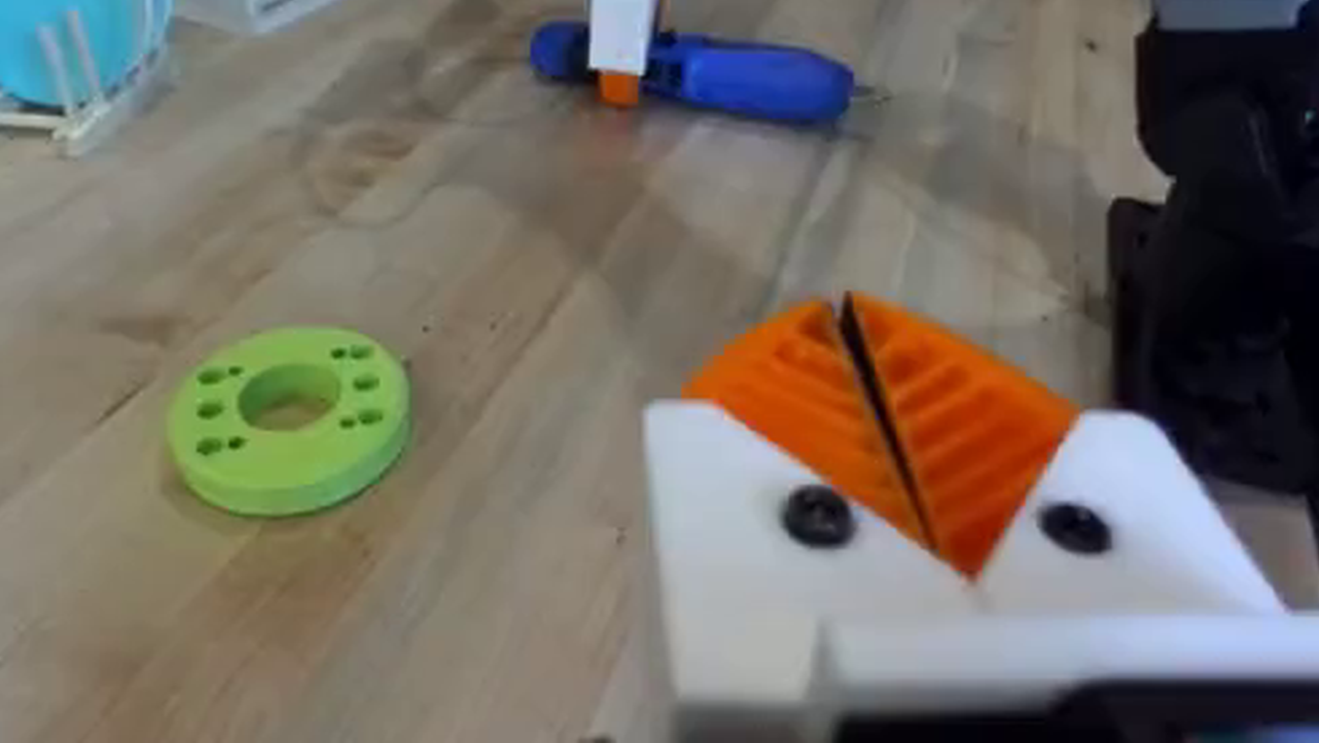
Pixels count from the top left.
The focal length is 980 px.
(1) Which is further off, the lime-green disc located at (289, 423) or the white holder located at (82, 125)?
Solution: The white holder.
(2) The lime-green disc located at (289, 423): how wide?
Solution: Approx. 8.9 cm.
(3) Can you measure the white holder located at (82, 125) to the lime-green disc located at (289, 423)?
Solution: Approx. 28.1 cm.
